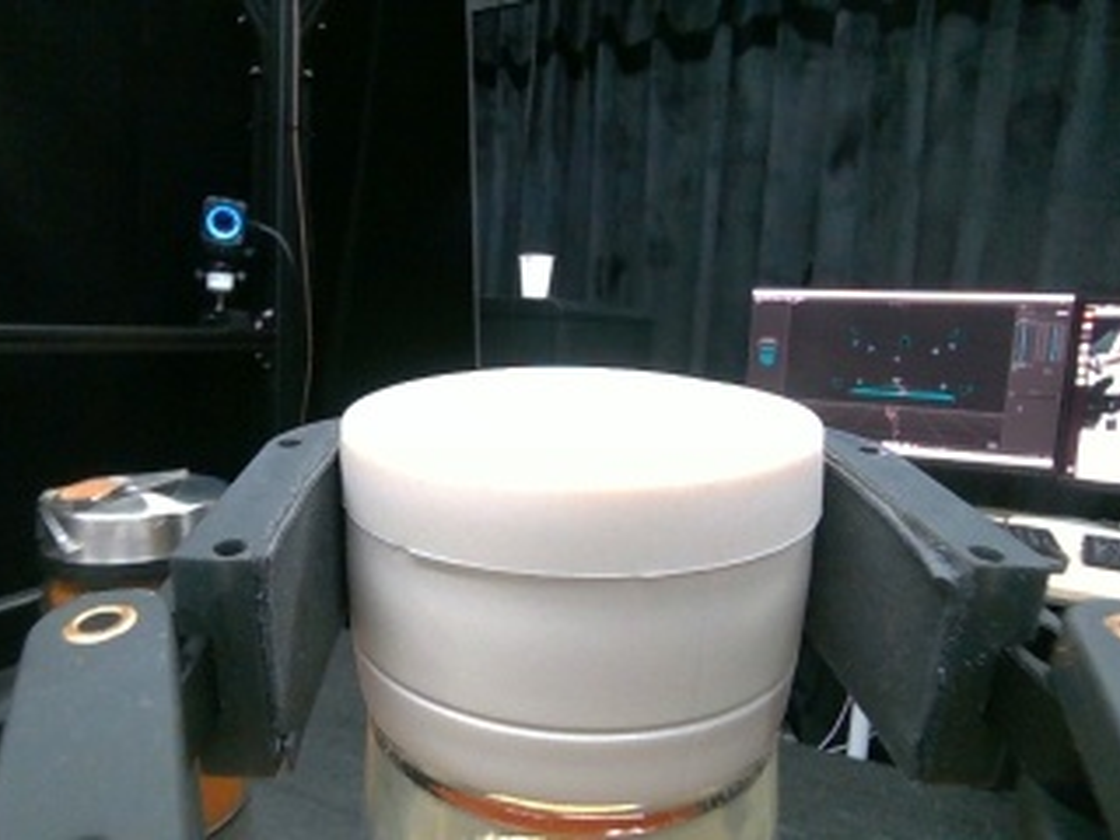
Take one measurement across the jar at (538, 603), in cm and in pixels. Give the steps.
Physical size ≈ 4.7 cm
Edges: (351, 603), (803, 603)
Size in pixels = 803 - 351 = 452 px
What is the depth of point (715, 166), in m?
1.768
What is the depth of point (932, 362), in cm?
151.4
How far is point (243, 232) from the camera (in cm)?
130.2
